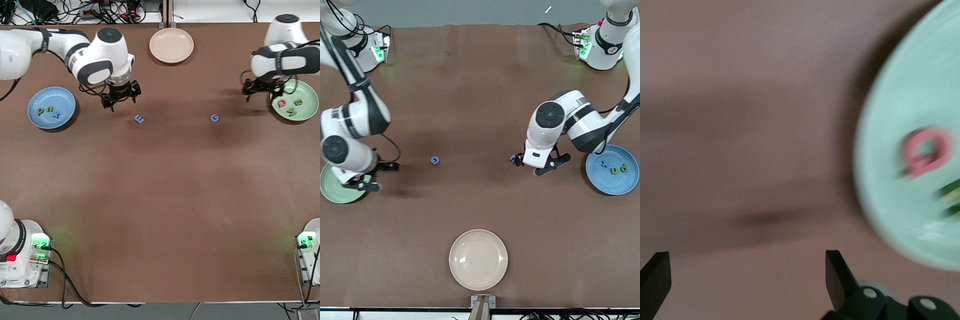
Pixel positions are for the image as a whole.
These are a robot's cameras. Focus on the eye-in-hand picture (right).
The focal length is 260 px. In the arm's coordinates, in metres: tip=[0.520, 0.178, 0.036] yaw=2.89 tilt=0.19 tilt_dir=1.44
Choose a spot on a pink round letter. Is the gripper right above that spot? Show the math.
Pink round letter: pixel (924, 152)
Going straight down, the gripper lands at: (749, 220)
Error right in the image ~ 0.127 m
Error up in the image ~ 0.053 m
Image right, in the arm's axes = (cos(yaw), sin(yaw)) = (cos(2.89), sin(2.89)) = (-0.969, 0.249)
Image up, in the arm's axes = (-sin(yaw), cos(yaw)) = (-0.249, -0.969)
Move = error right * image right + error up * image up = 0.127 * (-0.969, 0.249) + 0.053 * (-0.249, -0.969) = (-0.136, -0.020) m
New position = tip + move = (0.520, 0.178) + (-0.136, -0.020) = (0.384, 0.158) m
Distance to move = sqrt((-0.136)**2 + (-0.020)**2) = 0.137 m
Lined up (within 0.02 m)? 0.137 >= 0.02, so no
